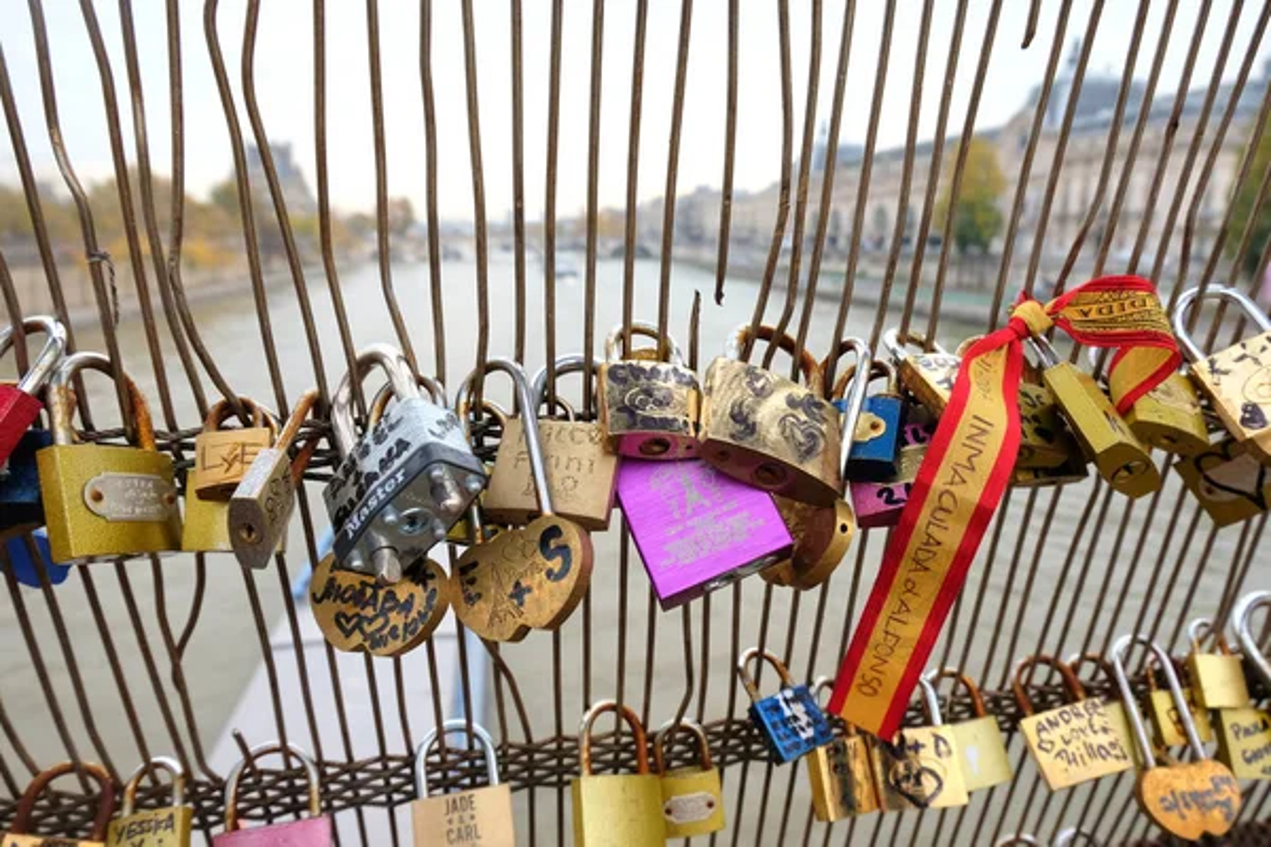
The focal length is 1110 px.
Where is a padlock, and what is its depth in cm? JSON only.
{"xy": [526, 551], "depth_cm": 33.5}
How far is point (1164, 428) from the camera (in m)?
0.377
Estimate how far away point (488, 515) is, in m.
0.352
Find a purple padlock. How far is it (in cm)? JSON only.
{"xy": [697, 528], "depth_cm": 34.1}
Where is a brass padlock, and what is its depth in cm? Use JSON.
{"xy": [104, 481], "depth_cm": 31.8}
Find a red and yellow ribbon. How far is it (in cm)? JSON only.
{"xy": [979, 485], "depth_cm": 35.5}
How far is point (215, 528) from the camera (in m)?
0.329
